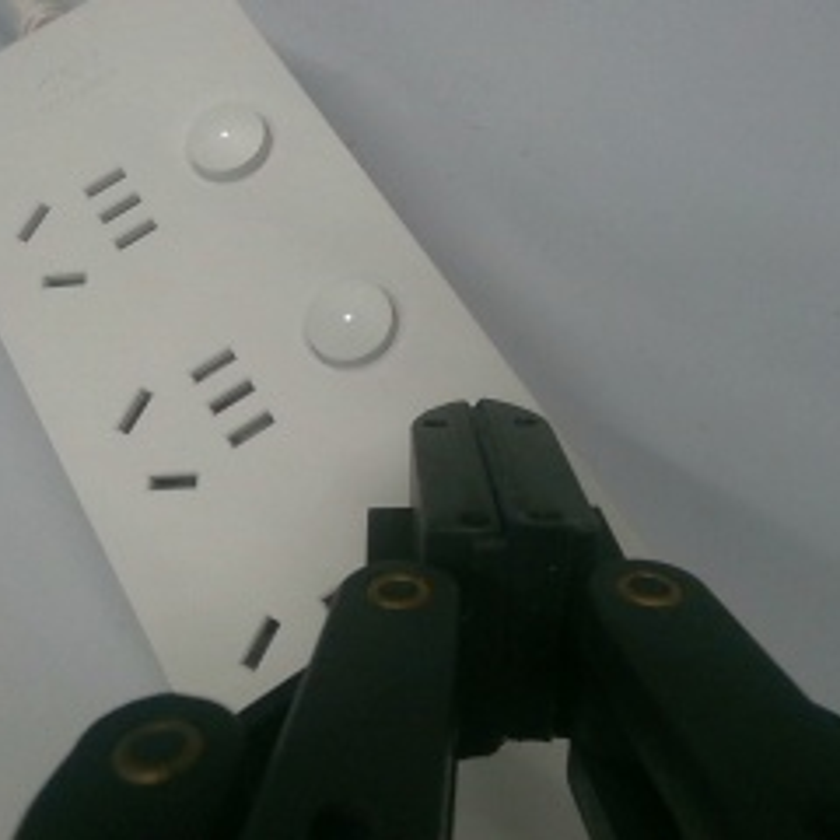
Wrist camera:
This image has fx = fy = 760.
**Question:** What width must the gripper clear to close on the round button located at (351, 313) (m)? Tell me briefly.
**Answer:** Somewhere near 0.014 m.

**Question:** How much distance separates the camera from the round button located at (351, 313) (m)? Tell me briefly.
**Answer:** Looks like 0.118 m.

